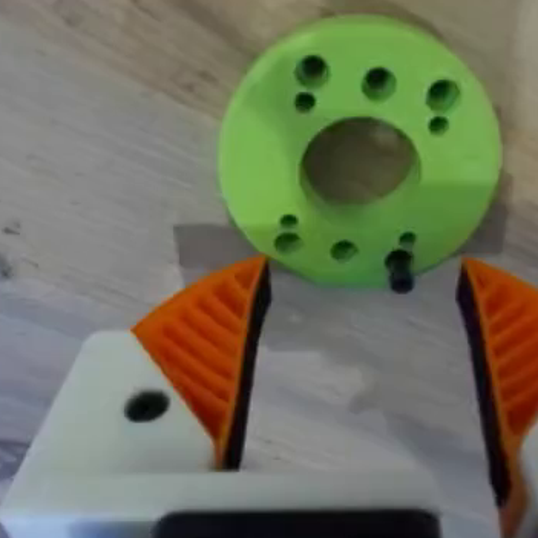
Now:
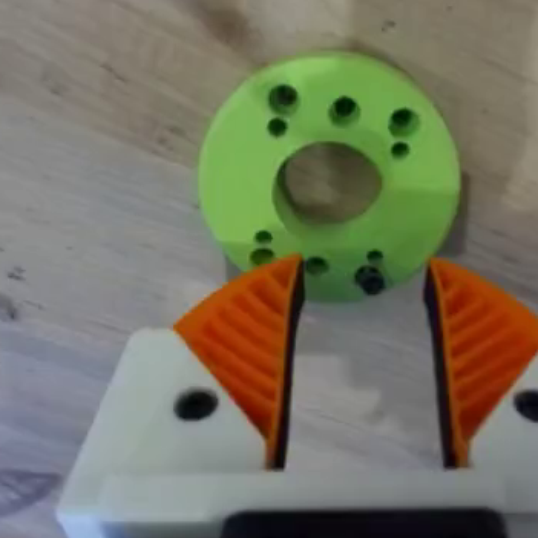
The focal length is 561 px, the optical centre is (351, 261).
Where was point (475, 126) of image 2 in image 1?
[535, 92]
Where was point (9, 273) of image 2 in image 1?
[4, 227]
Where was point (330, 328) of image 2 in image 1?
[354, 302]
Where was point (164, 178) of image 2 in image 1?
[188, 130]
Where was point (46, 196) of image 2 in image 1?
[52, 143]
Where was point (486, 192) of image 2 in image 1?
[536, 165]
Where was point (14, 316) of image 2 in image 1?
[7, 274]
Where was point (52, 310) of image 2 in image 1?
[52, 270]
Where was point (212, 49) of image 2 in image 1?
out of view
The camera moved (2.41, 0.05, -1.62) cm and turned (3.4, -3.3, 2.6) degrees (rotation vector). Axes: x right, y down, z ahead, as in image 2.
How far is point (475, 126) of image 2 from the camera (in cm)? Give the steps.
Same point in image 1: (535, 92)
Lens distortion: small
With the camera's turn undone = (535, 92) rotated by (-3.4, 3.3, -2.6) degrees = (561, 116)
Shift in x = 561 - 475 = 86 px
Pixels from centre = 561 - 351 = 210 px
Depth = (focal length · move right - pixels from centre · move ahead) / shift = (561 · 2.41 - 210 · (-1.62)) / 86 = (1352.01 - (-340.2)) / 86 = 1692.21 / 86 = 19.7 cm
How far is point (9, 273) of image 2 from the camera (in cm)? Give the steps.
Same point in image 1: (4, 227)
Lens distortion: small
With the camera's turn undone = (4, 227) rotated by (-3.4, 3.3, -2.6) degrees = (47, 275)
Shift in x = 47 - 9 = 38 px
Pixels from centre = 47 - 351 = -304 px
Depth = (focal length · move right - pixels from centre · move ahead) / shift = (561 · 2.41 - (-304) · (-1.62)) / 38 = (1352.01 - 492.48) / 38 = 859.53 / 38 = 22.6 cm
